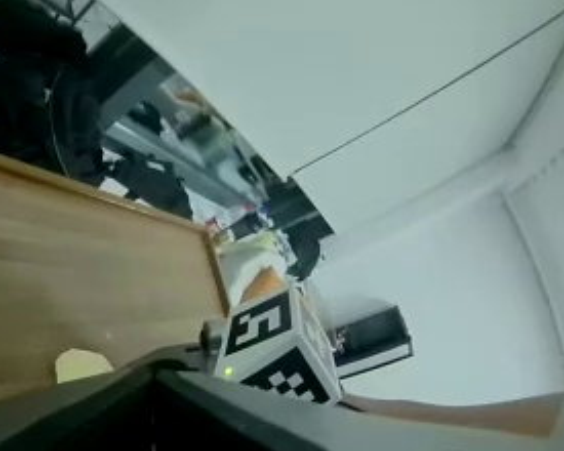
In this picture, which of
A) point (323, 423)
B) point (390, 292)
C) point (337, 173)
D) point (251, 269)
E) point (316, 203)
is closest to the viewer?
point (323, 423)

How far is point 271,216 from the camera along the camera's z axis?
87.34 inches

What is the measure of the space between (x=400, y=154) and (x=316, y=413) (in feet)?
5.845

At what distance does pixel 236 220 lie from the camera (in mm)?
1316

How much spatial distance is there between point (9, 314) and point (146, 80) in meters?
0.669

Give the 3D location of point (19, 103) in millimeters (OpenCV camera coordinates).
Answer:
(-481, -251, 425)

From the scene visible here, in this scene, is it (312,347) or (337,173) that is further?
(337,173)

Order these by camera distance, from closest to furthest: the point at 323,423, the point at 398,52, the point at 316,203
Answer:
the point at 323,423, the point at 398,52, the point at 316,203

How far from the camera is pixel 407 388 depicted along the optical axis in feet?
10.933

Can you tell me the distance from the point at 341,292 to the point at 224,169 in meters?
2.142

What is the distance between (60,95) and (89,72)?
243 millimetres

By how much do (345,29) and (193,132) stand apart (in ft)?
3.345

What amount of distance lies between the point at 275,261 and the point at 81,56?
3.808 ft

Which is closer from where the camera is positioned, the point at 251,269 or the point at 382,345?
the point at 251,269

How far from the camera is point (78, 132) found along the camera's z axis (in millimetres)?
595

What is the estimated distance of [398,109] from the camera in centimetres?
126.6

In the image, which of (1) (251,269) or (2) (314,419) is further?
(1) (251,269)

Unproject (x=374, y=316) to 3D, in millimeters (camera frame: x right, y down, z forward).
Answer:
(1036, 972, 3558)

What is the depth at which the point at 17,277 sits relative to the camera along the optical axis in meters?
0.190

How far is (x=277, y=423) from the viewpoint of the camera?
0.072 metres

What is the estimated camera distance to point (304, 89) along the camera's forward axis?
91.1cm

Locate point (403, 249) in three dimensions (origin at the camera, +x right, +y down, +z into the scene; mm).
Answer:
(1153, 217, 3140)

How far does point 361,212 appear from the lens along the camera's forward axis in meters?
2.317
